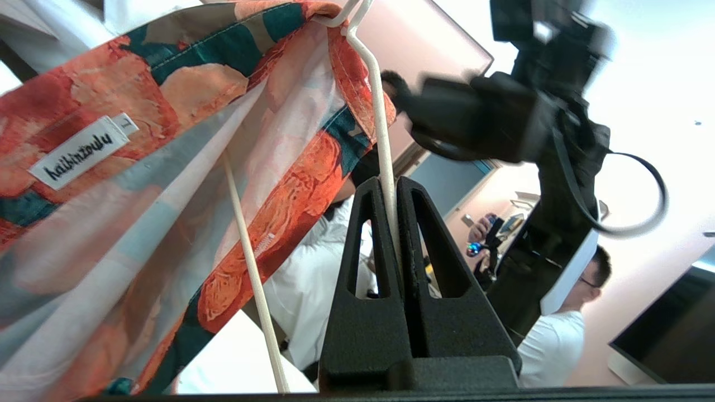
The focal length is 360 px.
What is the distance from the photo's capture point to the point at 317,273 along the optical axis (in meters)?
1.338

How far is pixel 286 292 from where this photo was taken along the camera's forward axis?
129.5cm

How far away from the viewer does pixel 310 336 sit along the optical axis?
50.85 inches

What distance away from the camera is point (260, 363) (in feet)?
2.207

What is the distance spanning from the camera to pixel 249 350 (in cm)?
67.8

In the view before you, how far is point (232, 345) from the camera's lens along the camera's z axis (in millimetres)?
656

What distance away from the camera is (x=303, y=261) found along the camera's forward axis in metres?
1.347
